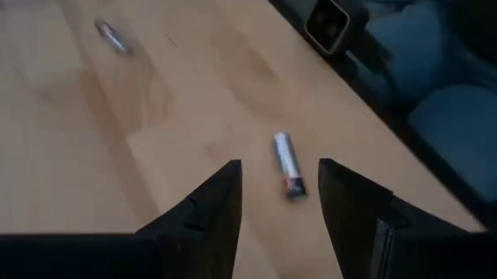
Does the battery lie closer than 70 mm to the tips of the claw? Answer yes or no. no
